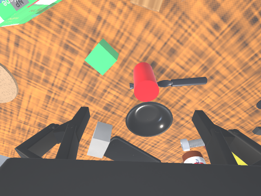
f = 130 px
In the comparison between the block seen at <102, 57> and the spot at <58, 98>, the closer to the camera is the block seen at <102, 57>.
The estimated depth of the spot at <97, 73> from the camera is 20.2 centimetres.
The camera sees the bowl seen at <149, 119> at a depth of 25.1 centimetres.
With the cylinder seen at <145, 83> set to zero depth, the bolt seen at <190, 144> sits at 13.0 centimetres.
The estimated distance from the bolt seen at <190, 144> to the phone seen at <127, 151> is 14.1 centimetres.
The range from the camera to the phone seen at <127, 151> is 30.5 centimetres.
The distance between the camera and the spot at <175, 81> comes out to 19.9 centimetres.
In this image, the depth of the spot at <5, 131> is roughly 27.9 centimetres.
